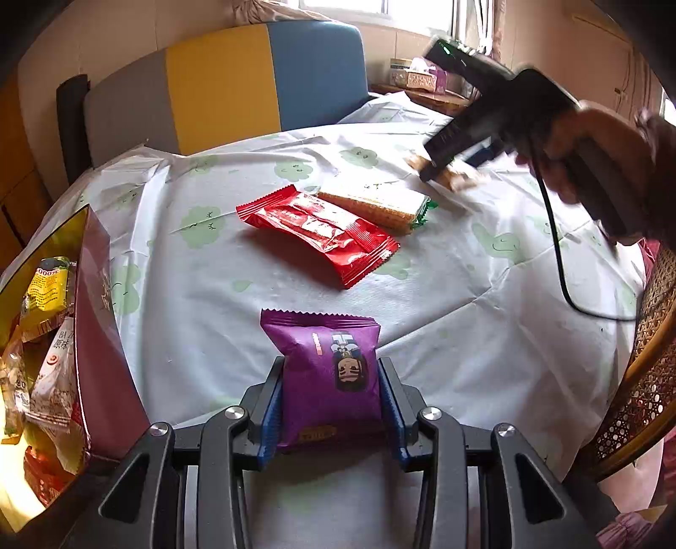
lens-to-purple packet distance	9.3 centimetres
